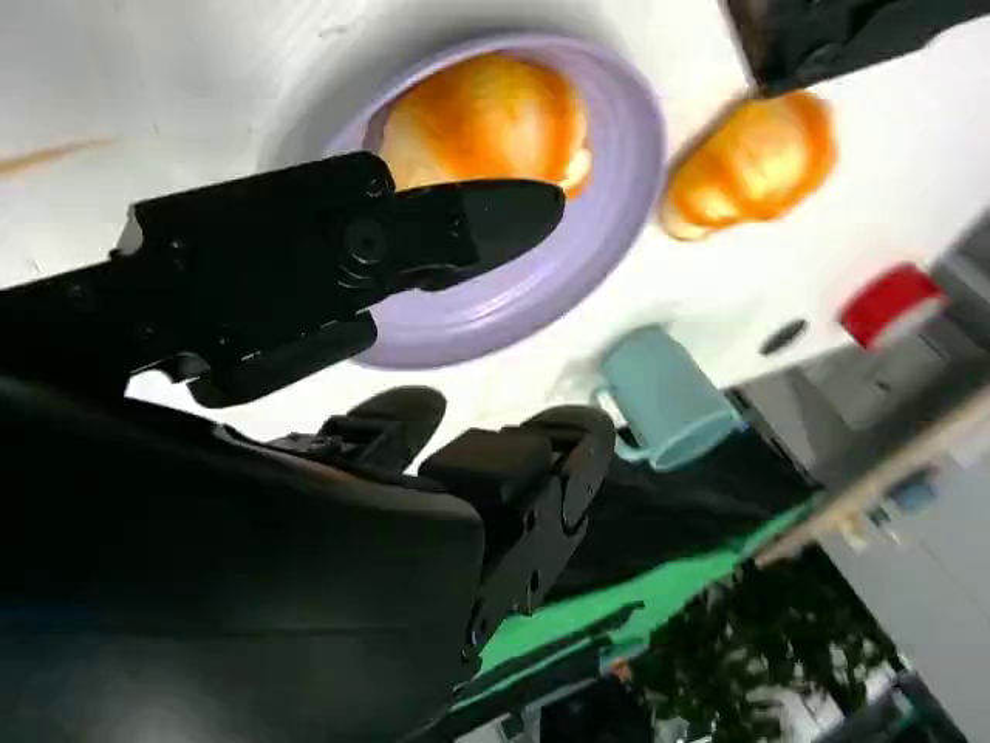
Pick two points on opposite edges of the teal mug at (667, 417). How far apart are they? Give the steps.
True size ≈ 11.9 cm
Endpoints: (611, 345), (699, 457)
Size in the image = √((699 - 611)² + (457 - 345)²) = 142 px
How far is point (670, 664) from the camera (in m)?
3.68
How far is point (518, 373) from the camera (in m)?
0.46
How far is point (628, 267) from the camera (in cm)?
40.8
